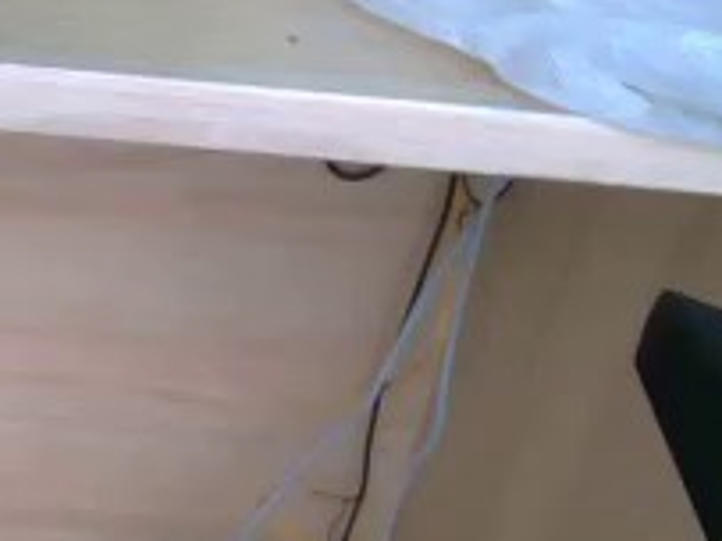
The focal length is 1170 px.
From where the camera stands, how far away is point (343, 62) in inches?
12.93

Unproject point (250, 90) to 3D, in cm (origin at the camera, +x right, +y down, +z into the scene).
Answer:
(-3.0, -4.6, 30.9)

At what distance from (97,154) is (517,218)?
267 millimetres

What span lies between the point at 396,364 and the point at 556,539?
22.5 centimetres

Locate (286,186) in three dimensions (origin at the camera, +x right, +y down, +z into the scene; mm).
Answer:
(-53, -54, 792)

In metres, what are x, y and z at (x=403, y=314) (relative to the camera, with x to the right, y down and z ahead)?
(0.026, 0.033, 0.846)

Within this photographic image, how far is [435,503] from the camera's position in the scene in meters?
0.842

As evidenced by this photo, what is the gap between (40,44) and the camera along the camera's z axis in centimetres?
31.0

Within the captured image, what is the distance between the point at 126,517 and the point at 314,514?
0.496ft

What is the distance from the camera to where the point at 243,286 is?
32.27 inches

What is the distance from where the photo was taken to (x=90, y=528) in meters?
0.922

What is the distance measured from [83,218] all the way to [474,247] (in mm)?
257

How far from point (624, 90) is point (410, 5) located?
66 mm

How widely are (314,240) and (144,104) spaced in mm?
501

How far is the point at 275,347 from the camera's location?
848mm

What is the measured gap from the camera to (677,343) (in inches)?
5.42

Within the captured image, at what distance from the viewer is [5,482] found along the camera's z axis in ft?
2.909

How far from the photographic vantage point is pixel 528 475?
0.702 metres
